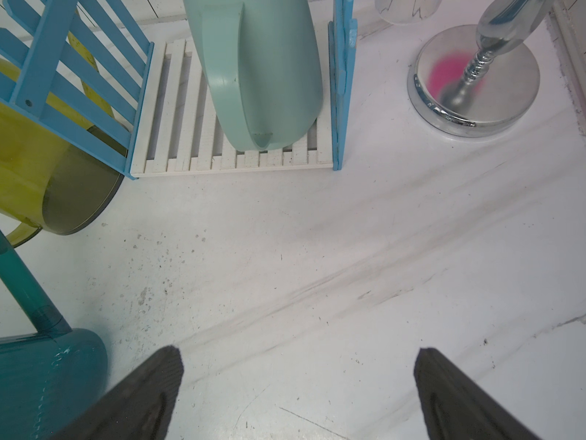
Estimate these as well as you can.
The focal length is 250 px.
Q1. How far from the spot at pixel (214, 135) is the spot at pixel (498, 174)?
(a) 0.360 meters
(b) 0.230 meters
A1. (a) 0.360 meters

Q2. How far from the spot at pixel (375, 341) is the spot at pixel (531, 409)?
(a) 0.029 meters
(b) 0.050 meters
(c) 0.086 meters
(d) 0.149 meters
A2. (d) 0.149 meters

Q3. How far from the spot at pixel (156, 362) is the spot at pixel (339, 365)?
(a) 0.367 meters
(b) 0.219 meters
A3. (b) 0.219 meters

Q4. How far away does the spot at pixel (375, 341) sit from the point where this was shot?
(a) 0.257 meters
(b) 0.364 meters
A4. (a) 0.257 meters

